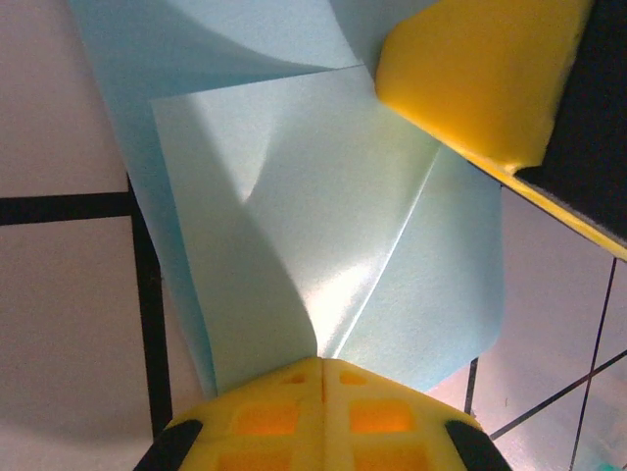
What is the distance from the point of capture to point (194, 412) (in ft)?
0.220

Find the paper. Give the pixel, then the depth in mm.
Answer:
(323, 226), 87 mm

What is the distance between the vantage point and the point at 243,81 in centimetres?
7.0

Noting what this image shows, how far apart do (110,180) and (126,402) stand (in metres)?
0.041

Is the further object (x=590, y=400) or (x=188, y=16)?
(x=590, y=400)

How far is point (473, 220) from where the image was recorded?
0.375ft

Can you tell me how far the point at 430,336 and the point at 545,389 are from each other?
0.304ft

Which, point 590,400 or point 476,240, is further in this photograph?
point 590,400

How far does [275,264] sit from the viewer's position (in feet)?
0.270

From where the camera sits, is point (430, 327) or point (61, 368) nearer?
point (61, 368)

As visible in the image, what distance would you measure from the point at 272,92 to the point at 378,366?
0.076 meters

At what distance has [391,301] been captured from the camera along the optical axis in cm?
10.3

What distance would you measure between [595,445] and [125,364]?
26.4 cm

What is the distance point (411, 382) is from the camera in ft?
0.380

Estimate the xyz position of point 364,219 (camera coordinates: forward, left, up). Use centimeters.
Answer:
(9.2, -1.3, 0.4)

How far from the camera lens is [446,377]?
0.125 metres

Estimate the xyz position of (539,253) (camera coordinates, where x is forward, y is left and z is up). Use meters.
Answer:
(0.139, -0.082, -0.006)

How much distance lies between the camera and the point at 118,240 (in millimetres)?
65
